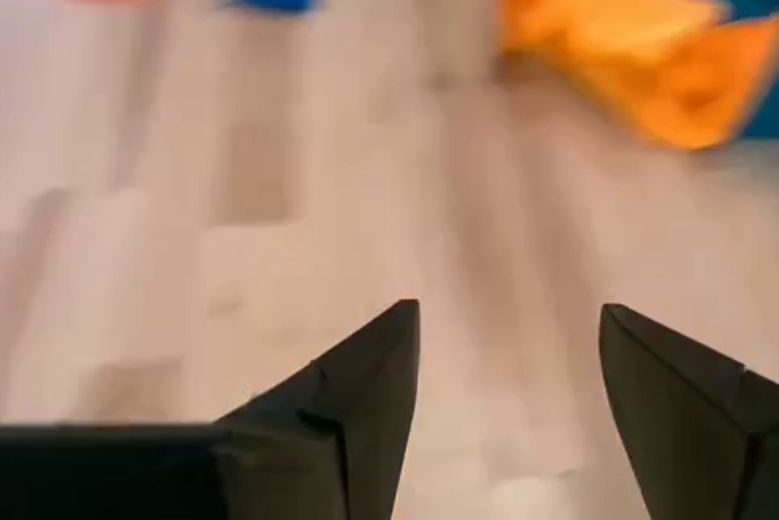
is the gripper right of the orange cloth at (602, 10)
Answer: No.
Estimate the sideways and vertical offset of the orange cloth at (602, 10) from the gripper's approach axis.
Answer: Go 87 mm to the right and 75 mm up.
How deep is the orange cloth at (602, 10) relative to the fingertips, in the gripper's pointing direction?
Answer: Estimated 302 mm.
